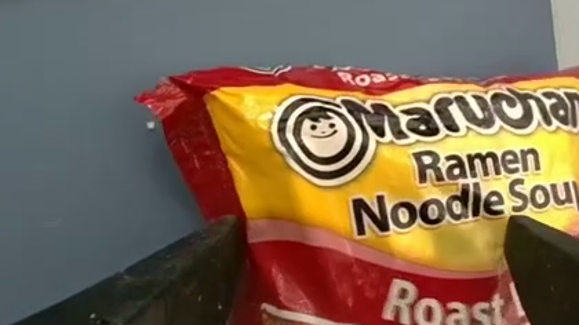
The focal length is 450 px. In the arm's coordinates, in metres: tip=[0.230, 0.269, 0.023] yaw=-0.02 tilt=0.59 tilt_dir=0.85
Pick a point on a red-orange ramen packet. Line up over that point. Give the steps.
Red-orange ramen packet: pixel (375, 167)
Where the gripper would land: (375, 234)
Error right in the picture ~ -0.008 m
Error up in the picture ~ 0.015 m
Picture right, in the arm's axes = (cos(yaw), sin(yaw)) = (cos(-0.02), sin(-0.02)) = (1.000, -0.020)
Picture up, in the arm's axes = (-sin(yaw), cos(yaw)) = (0.020, 1.000)
Move = error right * picture right + error up * picture up = -0.008 * (1.000, -0.020) + 0.015 * (0.020, 1.000) = (-0.008, 0.015) m
New position = tip + move = (0.230, 0.269) + (-0.008, 0.015) = (0.222, 0.284) m
Distance to move = sqrt((-0.008)**2 + 0.015**2) = 0.017 m
Lined up already (within 0.02 m)? 0.017 < 0.02, so yes
